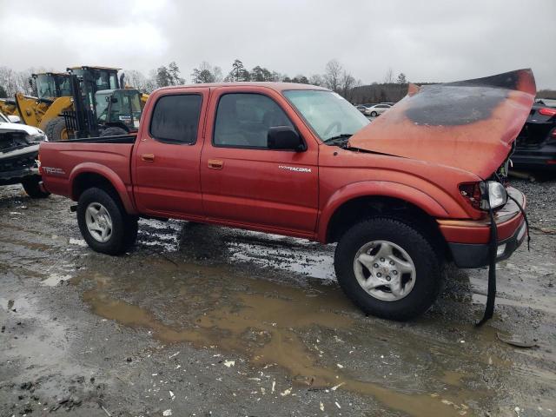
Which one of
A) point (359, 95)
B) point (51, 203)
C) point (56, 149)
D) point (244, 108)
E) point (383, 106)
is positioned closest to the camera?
point (244, 108)

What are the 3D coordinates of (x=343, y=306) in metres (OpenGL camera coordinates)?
(0.59, -0.88, -3.86)

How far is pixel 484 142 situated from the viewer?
129 inches

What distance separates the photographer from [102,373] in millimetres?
2936

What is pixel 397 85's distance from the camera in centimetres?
7400

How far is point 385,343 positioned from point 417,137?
5.33 feet

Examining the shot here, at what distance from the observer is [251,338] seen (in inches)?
131

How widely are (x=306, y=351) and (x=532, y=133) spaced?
23.1 feet

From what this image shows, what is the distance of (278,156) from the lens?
3.82 meters

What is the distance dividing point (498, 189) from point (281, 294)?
208 centimetres

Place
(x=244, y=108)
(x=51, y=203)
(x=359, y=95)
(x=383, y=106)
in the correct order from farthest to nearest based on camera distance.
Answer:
1. (x=359, y=95)
2. (x=383, y=106)
3. (x=51, y=203)
4. (x=244, y=108)

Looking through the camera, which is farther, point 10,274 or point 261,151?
point 10,274

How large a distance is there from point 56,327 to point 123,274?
3.75 feet

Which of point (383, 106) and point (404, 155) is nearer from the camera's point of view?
point (404, 155)

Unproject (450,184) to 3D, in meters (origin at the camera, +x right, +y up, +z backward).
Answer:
(1.26, 0.17, -3.13)

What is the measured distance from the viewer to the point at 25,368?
3.00 m

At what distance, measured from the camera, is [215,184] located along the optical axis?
421cm

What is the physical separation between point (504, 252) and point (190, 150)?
296cm

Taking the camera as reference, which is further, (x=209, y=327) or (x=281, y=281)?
(x=281, y=281)

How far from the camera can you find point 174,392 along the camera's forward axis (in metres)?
2.73

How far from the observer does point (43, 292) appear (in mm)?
4238

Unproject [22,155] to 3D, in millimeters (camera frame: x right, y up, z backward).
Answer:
(-4603, 961, -7742)

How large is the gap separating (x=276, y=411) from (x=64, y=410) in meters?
1.27
